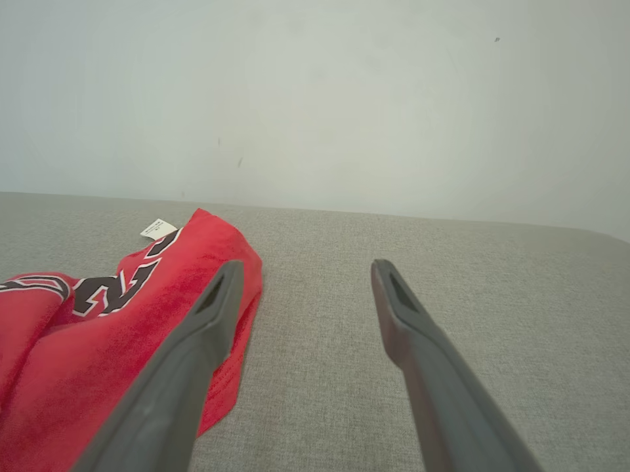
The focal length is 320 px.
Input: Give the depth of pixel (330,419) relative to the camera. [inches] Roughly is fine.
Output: 7
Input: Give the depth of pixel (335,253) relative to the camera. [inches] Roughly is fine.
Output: 12
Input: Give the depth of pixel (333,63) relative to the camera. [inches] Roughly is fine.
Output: 18
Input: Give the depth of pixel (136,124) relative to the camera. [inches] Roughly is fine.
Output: 21
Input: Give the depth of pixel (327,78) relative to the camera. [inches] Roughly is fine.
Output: 18
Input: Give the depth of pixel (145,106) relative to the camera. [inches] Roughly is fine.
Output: 20
